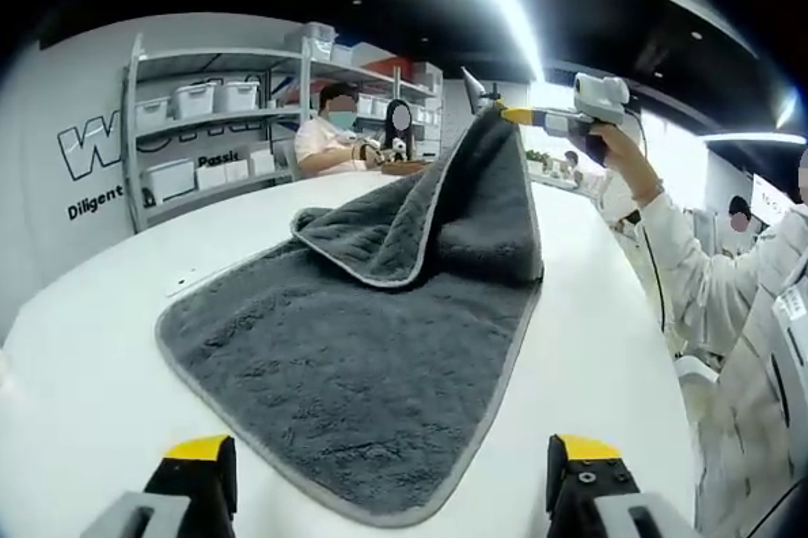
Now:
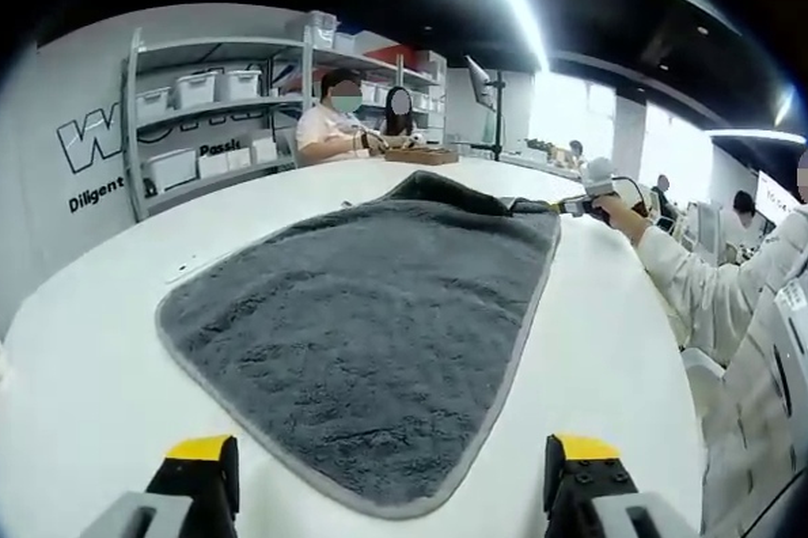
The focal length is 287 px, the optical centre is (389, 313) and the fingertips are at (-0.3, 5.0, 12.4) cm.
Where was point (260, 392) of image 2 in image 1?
[259, 406]
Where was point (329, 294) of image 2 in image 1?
[326, 311]
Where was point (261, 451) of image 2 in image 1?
[261, 463]
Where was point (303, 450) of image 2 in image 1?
[301, 462]
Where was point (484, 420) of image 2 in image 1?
[474, 433]
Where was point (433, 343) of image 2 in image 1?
[427, 359]
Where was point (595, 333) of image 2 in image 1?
[586, 346]
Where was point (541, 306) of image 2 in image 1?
[532, 320]
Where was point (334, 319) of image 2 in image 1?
[331, 336]
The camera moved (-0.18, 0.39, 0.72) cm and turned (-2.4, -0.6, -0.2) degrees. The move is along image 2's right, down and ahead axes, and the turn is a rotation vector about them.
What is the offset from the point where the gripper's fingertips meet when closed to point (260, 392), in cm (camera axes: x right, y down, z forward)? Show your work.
Match in image 1: (259, 406)
Lens distortion: too large to triangulate
Depth by eye: about 16.1 cm
Right of the camera: about -8.1 cm
Down from the camera: about 4.9 cm
Offset = (right, down, depth) - fingertips = (-8.1, 4.9, 16.1) - (-0.3, 5.0, 12.4) = (-7.8, -0.1, 3.7) cm
Would closing now pinch that exact spot? no
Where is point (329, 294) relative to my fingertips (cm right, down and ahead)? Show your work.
Match in image 1: (326, 311)
Lens distortion: small
With the camera's turn undone = (326, 311) rotated by (2.4, 0.6, 0.2) degrees = (329, 299)
Shift in y = 299 - 294 = 5 px, too small to triangulate
Depth by eye: about 25.2 cm
Right of the camera = (x - centre x) * depth / focal length = (329 - 389) * 25.2 / 287 = -5.3 cm
Down from the camera = (y - centre y) * depth / focal length = (294 - 313) * 25.2 / 287 = -1.7 cm
Offset = (right, down, depth) - fingertips = (-5.3, -1.7, 25.2) - (-0.3, 5.0, 12.4) = (-5.0, -6.7, 12.8) cm
Would closing now pinch that exact spot? no
